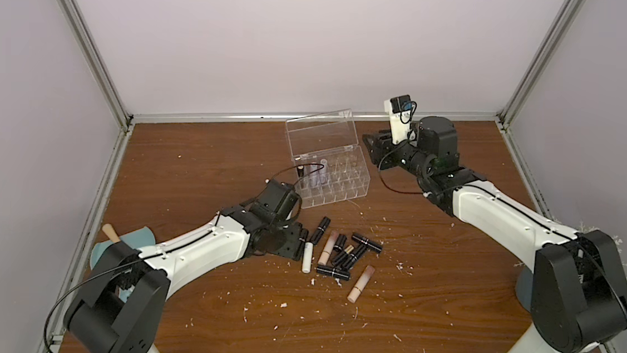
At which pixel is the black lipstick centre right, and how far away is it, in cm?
(346, 265), 91.7 cm
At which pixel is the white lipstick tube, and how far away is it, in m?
(307, 258), 0.931 m
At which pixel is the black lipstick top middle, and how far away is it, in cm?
(325, 222), 98.7 cm
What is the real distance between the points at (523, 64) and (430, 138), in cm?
62.4
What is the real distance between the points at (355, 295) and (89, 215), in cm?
73.3
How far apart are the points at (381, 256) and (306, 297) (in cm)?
20.4
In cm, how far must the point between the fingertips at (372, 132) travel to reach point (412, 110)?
14.3
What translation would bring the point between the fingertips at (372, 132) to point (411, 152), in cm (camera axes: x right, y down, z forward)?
4.8, 4.5, -13.0
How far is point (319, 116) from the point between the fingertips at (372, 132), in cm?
18.1
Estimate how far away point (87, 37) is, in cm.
103.4
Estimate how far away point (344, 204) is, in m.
1.042
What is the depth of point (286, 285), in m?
0.903
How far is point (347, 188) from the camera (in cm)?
107.2
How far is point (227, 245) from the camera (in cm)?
59.2
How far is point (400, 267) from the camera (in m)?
0.930
